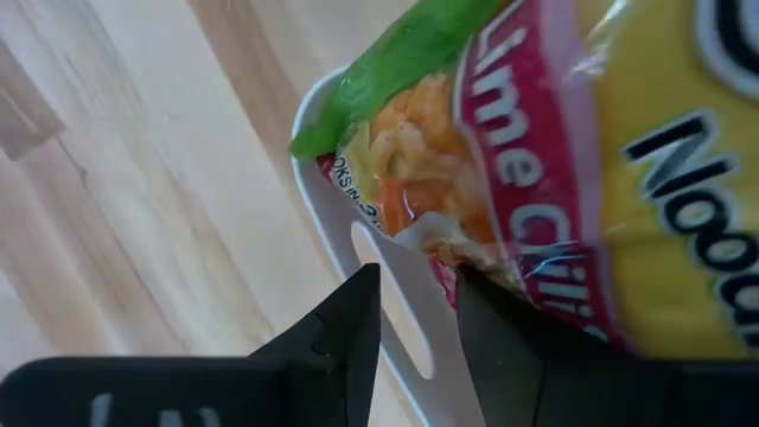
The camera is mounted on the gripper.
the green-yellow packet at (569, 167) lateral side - right
